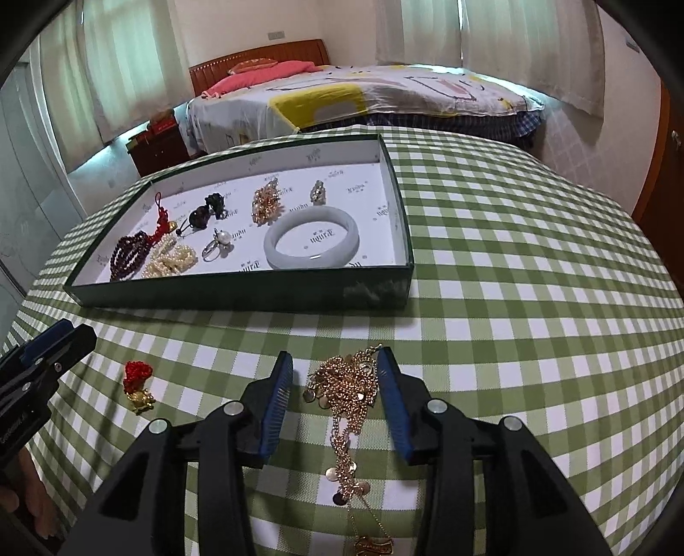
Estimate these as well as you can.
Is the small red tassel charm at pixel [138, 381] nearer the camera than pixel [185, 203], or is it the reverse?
The small red tassel charm at pixel [138, 381], by the look of it.
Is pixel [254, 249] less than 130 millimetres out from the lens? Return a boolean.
False
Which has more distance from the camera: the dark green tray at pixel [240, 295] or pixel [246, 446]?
The dark green tray at pixel [240, 295], I'd say.
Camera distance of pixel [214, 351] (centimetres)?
Around 14 centimetres.
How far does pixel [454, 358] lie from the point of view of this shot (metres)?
Looks like 0.12 metres.
